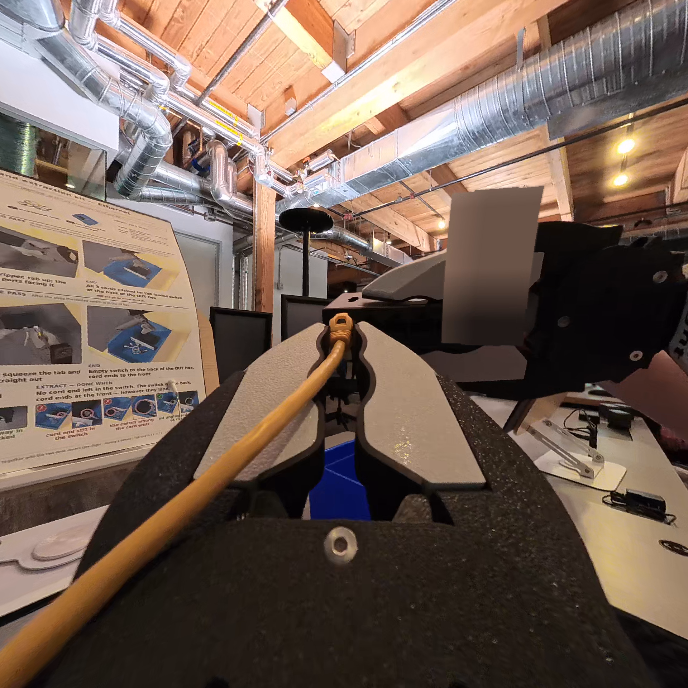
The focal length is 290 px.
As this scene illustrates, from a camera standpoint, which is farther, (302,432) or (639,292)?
(639,292)

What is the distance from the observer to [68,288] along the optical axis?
14.69 inches

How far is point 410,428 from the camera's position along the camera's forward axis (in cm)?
7.6

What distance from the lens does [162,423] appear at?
0.392 meters

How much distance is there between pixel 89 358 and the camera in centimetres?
36.3

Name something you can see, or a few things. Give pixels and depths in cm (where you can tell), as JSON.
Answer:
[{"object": "instruction board", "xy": [85, 335], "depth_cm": 36.8}, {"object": "black adapter", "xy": [636, 502], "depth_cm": 57.6}, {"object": "yellow ethernet cord", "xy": [208, 473]}, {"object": "black switch", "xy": [376, 316]}]

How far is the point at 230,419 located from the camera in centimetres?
7.8

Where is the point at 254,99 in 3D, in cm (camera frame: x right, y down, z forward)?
(-92.3, -251.8, 296.7)

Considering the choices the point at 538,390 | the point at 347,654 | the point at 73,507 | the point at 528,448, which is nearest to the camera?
the point at 347,654

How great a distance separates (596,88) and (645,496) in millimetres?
2436

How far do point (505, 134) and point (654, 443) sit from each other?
2291 mm

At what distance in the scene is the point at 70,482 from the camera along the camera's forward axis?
1.924m

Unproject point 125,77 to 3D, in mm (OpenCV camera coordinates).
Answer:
(-1731, -2118, 2292)

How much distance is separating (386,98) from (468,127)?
67.7 cm

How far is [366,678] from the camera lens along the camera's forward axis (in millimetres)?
37

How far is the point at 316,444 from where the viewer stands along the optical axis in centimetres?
7.2

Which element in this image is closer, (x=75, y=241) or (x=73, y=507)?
(x=75, y=241)

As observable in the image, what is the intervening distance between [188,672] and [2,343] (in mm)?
448
